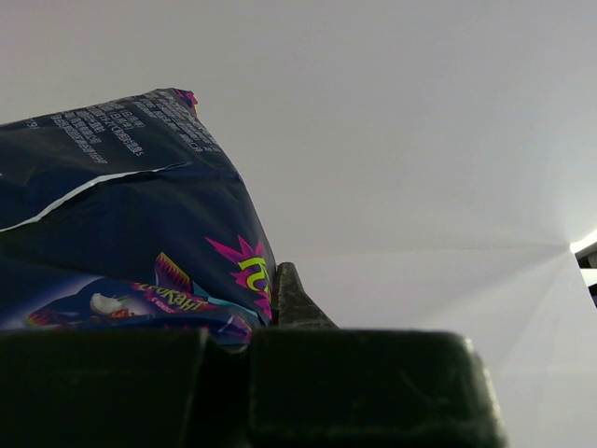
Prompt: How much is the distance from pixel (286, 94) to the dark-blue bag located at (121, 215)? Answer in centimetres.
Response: 31.1 centimetres

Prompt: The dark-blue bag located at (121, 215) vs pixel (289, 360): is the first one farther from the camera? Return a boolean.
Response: True

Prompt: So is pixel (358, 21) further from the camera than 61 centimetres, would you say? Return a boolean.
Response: False

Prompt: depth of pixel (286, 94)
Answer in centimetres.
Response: 39.9 centimetres

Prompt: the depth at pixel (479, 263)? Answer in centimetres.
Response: 78.5 centimetres

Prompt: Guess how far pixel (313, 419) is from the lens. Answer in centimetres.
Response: 3.0 centimetres

